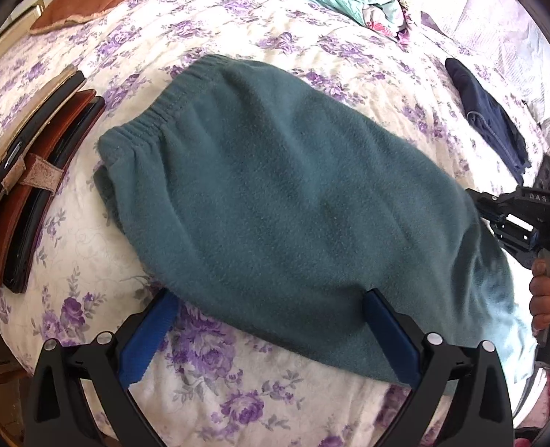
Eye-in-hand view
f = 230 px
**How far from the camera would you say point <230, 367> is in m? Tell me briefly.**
The image puts point <230, 367> at a depth of 0.084 meters.

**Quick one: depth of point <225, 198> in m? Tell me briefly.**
The image puts point <225, 198> at a depth of 0.095 meters.

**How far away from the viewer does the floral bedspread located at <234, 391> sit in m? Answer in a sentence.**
The camera is separated from the floral bedspread located at <234, 391> by 0.081 meters.

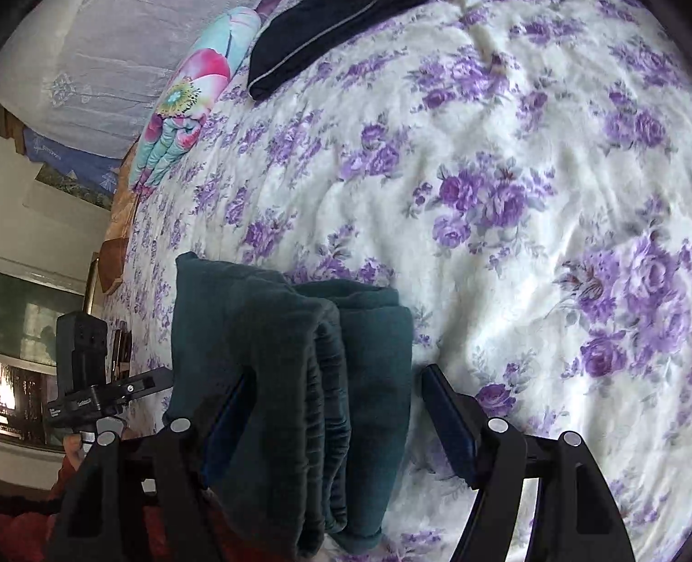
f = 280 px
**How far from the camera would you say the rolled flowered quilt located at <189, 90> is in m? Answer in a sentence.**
The image puts the rolled flowered quilt located at <189, 90> at a depth of 0.359 meters.

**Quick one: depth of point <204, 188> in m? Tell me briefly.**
The image puts point <204, 188> at a depth of 0.341 meters.

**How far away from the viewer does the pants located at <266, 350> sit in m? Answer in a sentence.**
The camera is separated from the pants located at <266, 350> by 0.101 meters.

